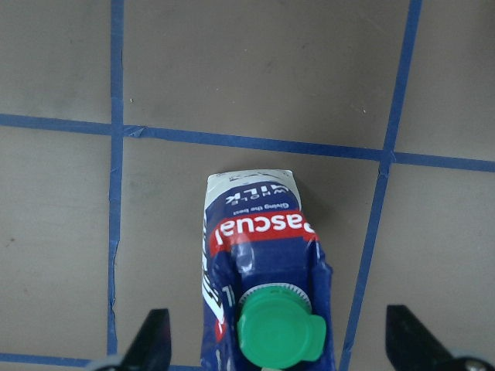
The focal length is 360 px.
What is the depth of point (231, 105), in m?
0.30
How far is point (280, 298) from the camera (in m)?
0.14
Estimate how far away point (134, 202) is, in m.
0.32
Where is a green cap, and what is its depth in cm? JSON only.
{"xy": [279, 331], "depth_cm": 14.0}
